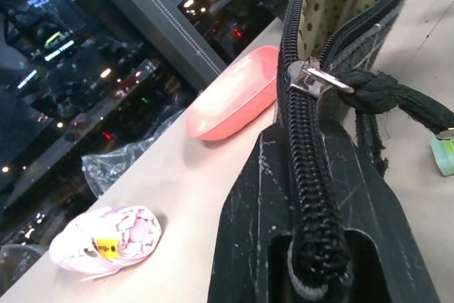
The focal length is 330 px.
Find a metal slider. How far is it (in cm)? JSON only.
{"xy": [309, 79], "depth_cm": 7.9}
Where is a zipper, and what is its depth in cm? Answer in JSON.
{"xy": [318, 254], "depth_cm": 5.5}
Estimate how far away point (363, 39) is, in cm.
11.7
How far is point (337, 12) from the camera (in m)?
0.166
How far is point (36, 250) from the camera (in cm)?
70.5
